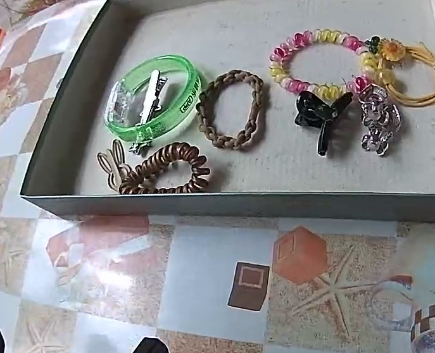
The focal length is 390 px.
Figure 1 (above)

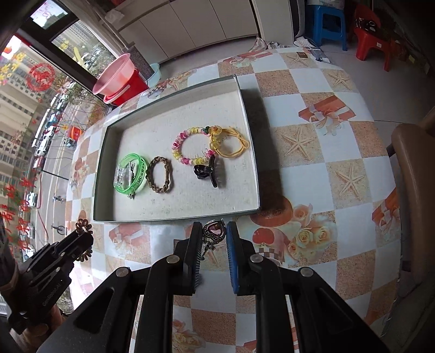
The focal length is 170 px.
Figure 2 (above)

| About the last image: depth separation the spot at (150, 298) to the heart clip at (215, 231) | 8 cm |
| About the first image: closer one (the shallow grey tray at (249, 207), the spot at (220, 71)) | the shallow grey tray at (249, 207) |
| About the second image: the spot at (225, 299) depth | 18 cm |
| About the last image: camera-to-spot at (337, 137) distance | 18 cm |
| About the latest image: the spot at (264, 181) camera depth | 21 cm |
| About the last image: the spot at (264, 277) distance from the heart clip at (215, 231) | 7 cm |
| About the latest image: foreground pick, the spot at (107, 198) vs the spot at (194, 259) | the spot at (194, 259) |
